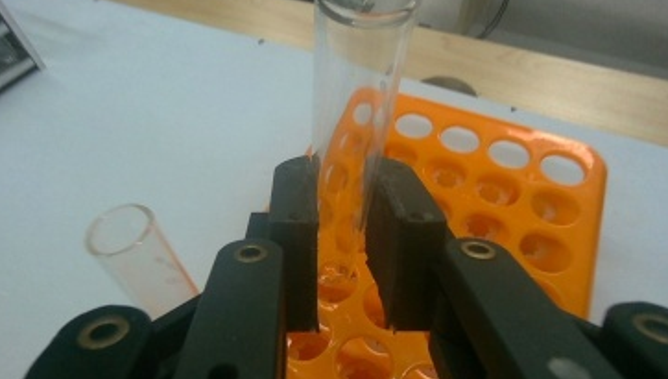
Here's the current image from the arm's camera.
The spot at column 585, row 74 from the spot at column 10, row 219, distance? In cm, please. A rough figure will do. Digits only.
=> 42
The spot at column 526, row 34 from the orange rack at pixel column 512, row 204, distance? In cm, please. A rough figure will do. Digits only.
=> 159
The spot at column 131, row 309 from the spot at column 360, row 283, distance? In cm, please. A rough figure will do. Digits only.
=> 10
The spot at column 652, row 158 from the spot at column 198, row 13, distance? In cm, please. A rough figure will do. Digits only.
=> 40
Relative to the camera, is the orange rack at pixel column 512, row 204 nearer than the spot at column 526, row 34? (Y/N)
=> Y
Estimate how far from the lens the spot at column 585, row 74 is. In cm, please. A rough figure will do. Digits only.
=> 33
